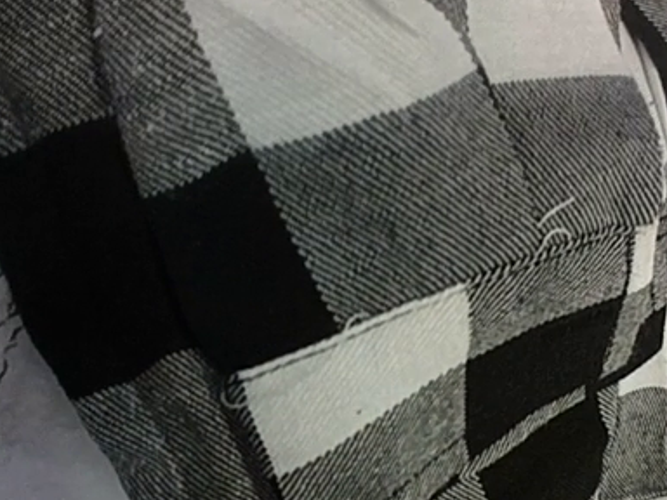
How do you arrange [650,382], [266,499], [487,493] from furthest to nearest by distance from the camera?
[650,382] > [487,493] > [266,499]

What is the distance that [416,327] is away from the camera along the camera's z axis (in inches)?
3.60

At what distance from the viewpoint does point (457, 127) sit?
0.087 m

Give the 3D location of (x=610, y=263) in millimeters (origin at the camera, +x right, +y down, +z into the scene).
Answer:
(53, 2, 104)

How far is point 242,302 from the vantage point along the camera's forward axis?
81 millimetres

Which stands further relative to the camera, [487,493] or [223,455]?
[487,493]

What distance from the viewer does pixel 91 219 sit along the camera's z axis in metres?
0.075

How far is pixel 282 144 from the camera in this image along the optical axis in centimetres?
7.8

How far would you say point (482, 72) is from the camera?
0.091m

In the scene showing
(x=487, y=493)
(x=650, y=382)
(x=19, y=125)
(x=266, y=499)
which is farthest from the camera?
(x=650, y=382)

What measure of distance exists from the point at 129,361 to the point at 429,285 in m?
0.047

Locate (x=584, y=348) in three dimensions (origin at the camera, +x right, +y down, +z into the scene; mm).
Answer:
(52, 20, 113)

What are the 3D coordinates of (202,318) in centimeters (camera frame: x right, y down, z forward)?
(-1.8, 0.9, 8.1)

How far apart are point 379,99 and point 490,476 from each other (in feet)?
0.262

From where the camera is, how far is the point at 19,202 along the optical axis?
0.072 meters

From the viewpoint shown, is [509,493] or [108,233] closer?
[108,233]

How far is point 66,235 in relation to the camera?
0.075 m

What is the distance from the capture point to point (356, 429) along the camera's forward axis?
3.61 inches

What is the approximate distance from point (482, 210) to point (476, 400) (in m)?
0.037

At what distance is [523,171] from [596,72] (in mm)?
30

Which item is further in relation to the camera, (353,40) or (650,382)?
(650,382)

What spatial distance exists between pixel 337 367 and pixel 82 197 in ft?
0.147
